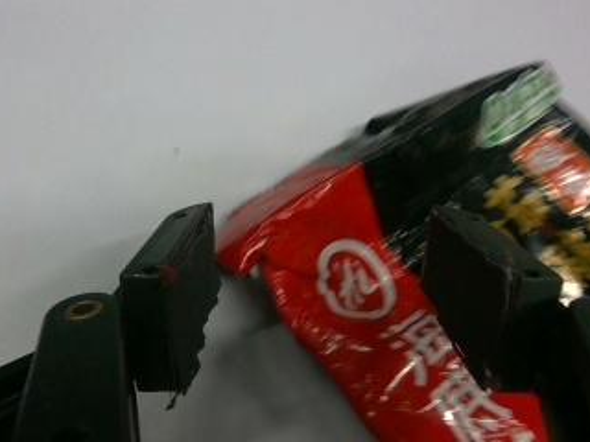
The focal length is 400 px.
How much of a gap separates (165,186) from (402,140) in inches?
3.32

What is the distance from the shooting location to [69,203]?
0.135m

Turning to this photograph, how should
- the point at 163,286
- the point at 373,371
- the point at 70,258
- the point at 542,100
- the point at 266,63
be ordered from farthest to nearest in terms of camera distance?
the point at 266,63 > the point at 542,100 > the point at 70,258 > the point at 373,371 > the point at 163,286

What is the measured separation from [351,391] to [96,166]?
0.115 metres

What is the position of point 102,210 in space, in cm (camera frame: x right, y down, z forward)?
(-6.6, -0.4, 13.6)

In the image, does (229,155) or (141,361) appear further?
(229,155)

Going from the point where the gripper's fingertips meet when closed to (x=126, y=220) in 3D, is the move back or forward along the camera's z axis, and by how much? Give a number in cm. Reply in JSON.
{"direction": "forward", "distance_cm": 2.2}

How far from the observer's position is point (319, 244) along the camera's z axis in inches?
4.46

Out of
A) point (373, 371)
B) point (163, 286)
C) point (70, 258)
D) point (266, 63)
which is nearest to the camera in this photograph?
point (163, 286)

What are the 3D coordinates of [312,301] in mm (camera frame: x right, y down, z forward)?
(5, 21, 106)

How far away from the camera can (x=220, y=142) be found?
0.157 meters

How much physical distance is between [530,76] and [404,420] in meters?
0.135

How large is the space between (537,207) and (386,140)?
0.063 meters

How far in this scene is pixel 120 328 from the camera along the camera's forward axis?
0.202 ft

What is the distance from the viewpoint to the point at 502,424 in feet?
0.330

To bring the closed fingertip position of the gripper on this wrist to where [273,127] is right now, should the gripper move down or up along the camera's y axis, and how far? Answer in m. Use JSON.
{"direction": "up", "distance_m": 0.046}

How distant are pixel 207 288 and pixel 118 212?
6.6cm

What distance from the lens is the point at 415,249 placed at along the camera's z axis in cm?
12.3

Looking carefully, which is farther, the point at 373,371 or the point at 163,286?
the point at 373,371

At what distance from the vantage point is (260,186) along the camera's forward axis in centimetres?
15.1

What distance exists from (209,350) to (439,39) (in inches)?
7.48

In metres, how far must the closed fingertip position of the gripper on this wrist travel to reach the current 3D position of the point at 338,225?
0.009

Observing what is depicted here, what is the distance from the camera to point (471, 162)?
0.143 metres

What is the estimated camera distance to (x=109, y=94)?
15.8 centimetres

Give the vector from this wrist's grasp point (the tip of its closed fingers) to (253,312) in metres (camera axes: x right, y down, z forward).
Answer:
(-0.020, 0.022, 0.016)

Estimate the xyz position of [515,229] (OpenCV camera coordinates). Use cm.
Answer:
(7.7, 0.3, 14.1)

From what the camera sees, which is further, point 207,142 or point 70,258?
point 207,142
